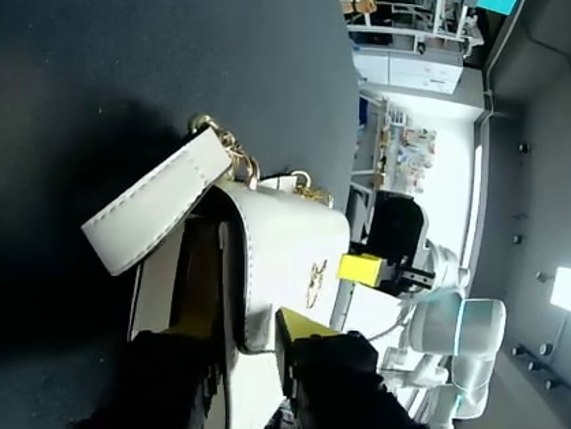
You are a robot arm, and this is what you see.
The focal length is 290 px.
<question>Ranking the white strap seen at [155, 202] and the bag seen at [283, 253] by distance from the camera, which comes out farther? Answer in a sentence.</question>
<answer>I'd go with the bag.</answer>
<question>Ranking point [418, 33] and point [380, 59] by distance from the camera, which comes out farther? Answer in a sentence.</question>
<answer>I'd go with point [380, 59].</answer>
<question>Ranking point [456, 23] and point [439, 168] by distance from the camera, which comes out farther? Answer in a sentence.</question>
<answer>I'd go with point [439, 168].</answer>
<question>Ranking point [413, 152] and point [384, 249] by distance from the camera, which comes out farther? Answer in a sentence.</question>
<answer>I'd go with point [413, 152].</answer>
